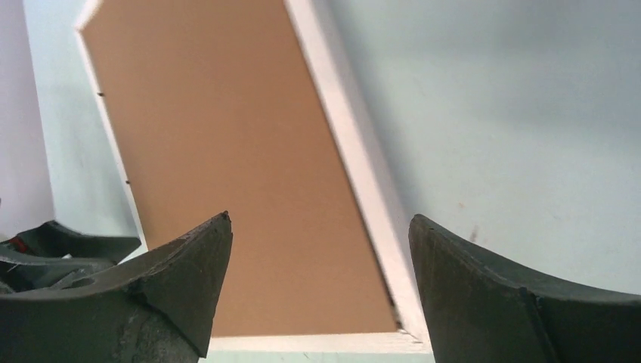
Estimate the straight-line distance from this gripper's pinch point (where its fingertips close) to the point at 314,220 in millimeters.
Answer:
110

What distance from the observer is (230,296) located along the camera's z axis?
33.8cm

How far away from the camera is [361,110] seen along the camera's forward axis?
0.23 m

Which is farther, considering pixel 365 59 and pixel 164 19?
pixel 164 19

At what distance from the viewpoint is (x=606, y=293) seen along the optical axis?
0.06 metres

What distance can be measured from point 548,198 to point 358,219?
0.376ft

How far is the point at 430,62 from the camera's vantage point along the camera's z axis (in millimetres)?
201

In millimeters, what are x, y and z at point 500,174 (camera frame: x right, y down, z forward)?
(104, -4, 189)

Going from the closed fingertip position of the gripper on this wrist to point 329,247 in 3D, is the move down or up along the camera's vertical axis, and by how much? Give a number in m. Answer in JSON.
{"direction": "down", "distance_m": 0.034}

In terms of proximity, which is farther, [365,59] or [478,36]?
[365,59]

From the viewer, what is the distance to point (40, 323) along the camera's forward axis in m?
0.05

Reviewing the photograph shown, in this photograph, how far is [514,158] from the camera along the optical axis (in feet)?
0.60

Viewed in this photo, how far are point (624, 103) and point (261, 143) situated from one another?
233mm

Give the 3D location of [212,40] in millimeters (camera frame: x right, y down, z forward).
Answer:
(-100, -127, 292)

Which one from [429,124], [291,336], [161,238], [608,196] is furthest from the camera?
[161,238]

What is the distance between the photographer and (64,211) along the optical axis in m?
0.64

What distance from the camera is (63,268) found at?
343mm

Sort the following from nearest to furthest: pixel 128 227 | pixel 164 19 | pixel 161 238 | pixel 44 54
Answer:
pixel 164 19 < pixel 161 238 < pixel 128 227 < pixel 44 54

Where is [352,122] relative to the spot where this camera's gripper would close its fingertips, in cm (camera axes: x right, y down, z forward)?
(2.2, -5.8, 7.8)

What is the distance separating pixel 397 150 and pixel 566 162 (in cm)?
9.5

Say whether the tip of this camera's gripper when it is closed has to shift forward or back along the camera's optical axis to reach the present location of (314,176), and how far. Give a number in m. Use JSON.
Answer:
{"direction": "forward", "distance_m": 0.102}

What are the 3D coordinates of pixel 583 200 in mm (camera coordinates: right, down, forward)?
(137, 10, 169)

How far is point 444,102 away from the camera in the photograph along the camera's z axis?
7.89 inches

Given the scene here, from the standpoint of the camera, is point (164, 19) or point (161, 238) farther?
point (161, 238)

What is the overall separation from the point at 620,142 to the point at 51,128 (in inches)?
31.68

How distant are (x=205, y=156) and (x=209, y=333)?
23.1 cm

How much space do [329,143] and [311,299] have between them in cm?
13.3
